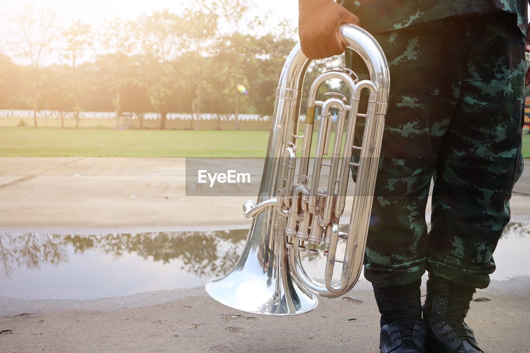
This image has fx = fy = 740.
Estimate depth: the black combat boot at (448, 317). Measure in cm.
Approx. 160.6 centimeters.
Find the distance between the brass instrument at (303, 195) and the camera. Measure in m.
Approx. 1.613 meters.
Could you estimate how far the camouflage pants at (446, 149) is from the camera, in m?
Approx. 1.588 meters.
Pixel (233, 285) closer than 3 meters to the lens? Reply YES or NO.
YES.
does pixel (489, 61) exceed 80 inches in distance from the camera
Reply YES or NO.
NO.
